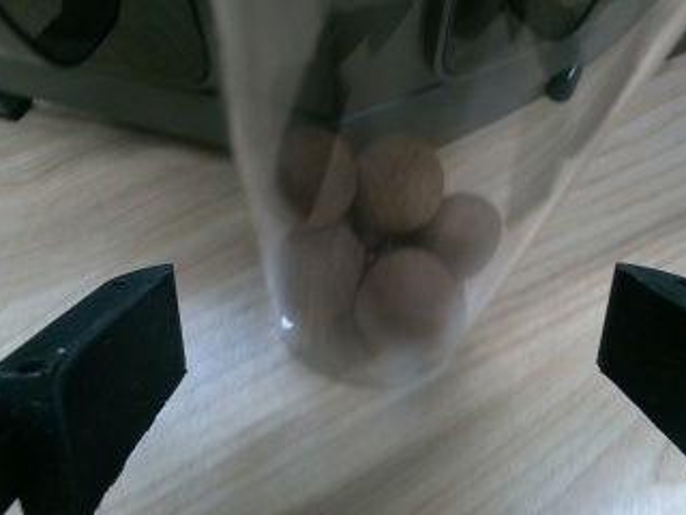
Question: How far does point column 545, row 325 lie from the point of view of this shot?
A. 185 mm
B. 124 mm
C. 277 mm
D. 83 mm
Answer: A

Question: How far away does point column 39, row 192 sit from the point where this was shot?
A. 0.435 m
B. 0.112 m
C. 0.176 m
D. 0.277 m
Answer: C

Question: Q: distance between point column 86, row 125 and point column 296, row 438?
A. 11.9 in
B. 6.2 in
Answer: B

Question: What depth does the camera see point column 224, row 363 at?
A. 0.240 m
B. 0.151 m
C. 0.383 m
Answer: B

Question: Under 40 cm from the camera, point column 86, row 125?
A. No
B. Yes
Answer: B

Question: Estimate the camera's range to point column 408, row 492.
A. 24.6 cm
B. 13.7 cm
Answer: B

